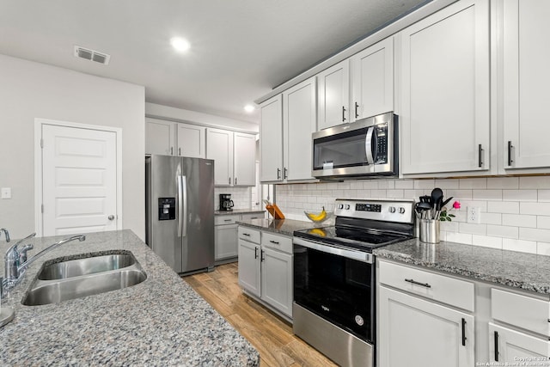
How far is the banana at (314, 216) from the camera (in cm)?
264.0
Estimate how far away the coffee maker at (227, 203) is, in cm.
473.4
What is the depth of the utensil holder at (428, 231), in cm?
175.6
